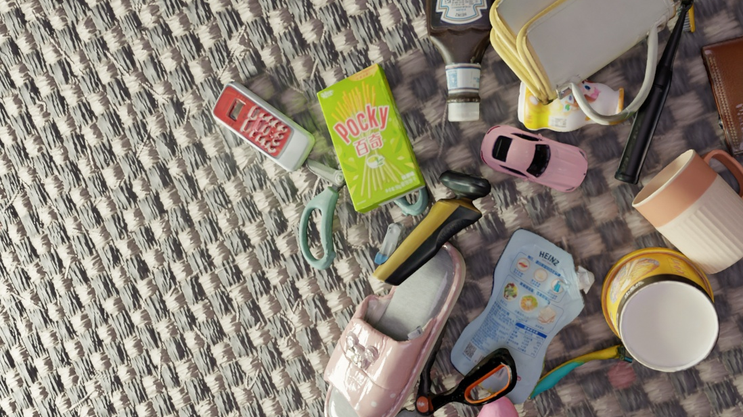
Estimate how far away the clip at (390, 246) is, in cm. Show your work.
Edges: (398, 222), (380, 265)
Physical span across the line of sight ≈ 5.6 cm
Span in the image = sqrt((398 - 380)^2 + (265 - 222)^2) = 47 px
Focal length ≈ 620 px
Distance from the camera = focal length * physical span / span in the image = 620 * 5.6 / 47 = 73.9 cm
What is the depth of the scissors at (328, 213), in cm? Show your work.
Edges: (303, 208), (426, 208)
Physical span across the line of sight ≈ 14.8 cm
Span in the image = 426 - 303 = 123 px
Distance from the camera = focal length * physical span / span in the image = 620 * 14.8 / 123 = 74.6 cm
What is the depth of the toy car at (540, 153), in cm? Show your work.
Edges: (482, 140), (586, 174)
Physical span across the line of sight ≈ 12.3 cm
Span in the image = sqrt((586 - 482)^2 + (174 - 140)^2) = 109 px
Distance from the camera = focal length * physical span / span in the image = 620 * 12.3 / 109 = 70.0 cm
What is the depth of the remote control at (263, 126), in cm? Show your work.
Edges: (219, 95), (307, 158)
Physical span across the line of sight ≈ 13.5 cm
Span in the image = sqrt((307 - 219)^2 + (158 - 95)^2) = 108 px
Distance from the camera = focal length * physical span / span in the image = 620 * 13.5 / 108 = 77.5 cm
